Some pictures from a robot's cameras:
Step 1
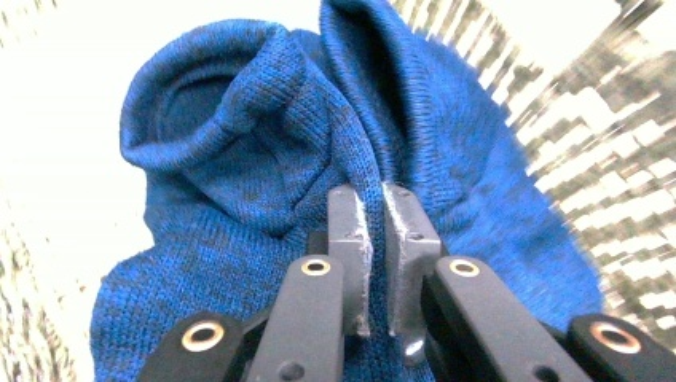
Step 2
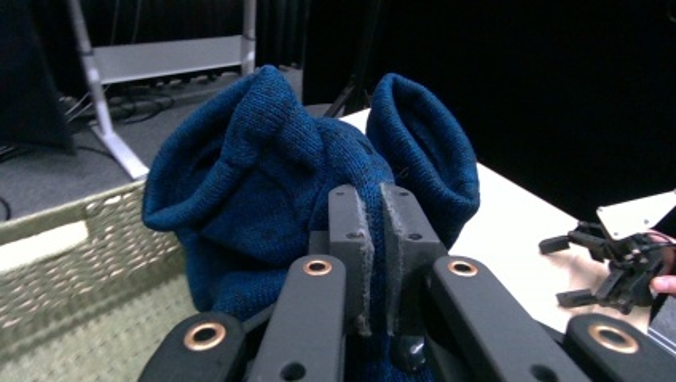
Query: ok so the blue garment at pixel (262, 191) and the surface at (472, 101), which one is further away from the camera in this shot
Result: the surface at (472, 101)
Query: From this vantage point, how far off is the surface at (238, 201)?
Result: 13.7 centimeters
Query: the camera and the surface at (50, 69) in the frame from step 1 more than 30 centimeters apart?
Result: no
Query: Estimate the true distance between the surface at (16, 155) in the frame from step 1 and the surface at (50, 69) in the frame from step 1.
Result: 5.8 centimeters
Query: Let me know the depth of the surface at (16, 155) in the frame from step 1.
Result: 19.2 centimeters
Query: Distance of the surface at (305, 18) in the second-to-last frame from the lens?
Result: 23.8 centimeters
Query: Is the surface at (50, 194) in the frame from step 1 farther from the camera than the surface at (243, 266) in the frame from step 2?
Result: yes
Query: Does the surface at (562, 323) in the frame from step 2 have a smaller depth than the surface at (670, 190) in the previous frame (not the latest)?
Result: no
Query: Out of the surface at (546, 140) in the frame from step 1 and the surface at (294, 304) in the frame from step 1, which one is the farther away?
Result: the surface at (546, 140) in the frame from step 1
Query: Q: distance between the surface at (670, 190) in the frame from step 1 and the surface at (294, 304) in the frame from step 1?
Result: 15.3 centimeters
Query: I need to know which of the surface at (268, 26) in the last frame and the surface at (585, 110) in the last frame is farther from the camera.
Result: the surface at (268, 26) in the last frame
